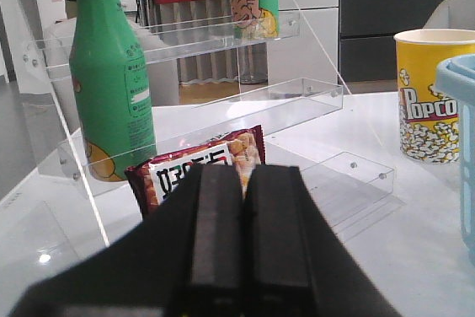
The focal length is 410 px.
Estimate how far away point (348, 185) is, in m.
0.55
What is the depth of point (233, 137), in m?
0.40
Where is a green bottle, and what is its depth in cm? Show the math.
Position in the image: (110, 77)
Opposite edges: (70, 69), (144, 56)
Size in pixels = √((144 − 70)² + (69 − 56)²) = 75 px
Real size ≈ 6.3 cm
Depth = focal length × real size / size in pixels = 410 × 6.3 / 75 = 34.4 cm
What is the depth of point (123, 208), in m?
0.53
